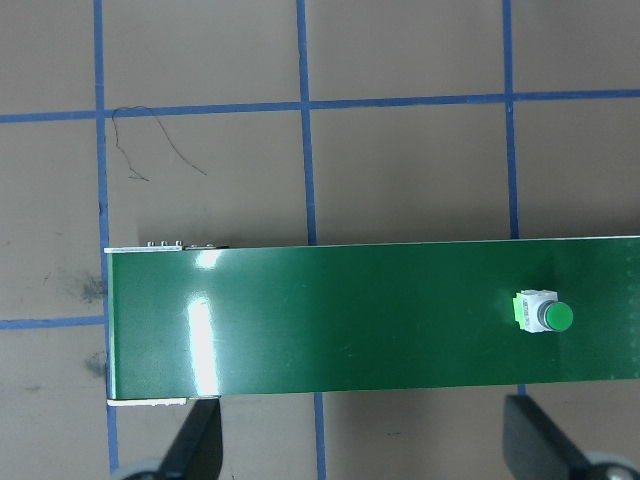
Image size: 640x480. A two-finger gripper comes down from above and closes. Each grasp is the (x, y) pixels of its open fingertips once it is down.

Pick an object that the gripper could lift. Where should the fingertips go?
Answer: [[521, 352], [557, 270]]

